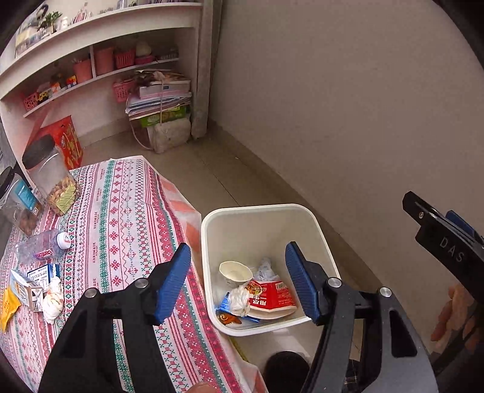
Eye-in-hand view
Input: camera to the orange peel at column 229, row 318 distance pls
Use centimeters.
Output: Approx. 38.9cm.
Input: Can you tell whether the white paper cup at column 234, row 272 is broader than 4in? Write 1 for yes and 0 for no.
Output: 0
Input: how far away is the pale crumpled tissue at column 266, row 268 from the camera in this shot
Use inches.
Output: Approx. 18.7in.
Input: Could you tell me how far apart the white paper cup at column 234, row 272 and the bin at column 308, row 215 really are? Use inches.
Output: Approx. 9.0in.
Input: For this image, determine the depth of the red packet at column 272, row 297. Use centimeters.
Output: Approx. 40.0cm.
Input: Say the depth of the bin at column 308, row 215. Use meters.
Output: Approx. 0.356m.
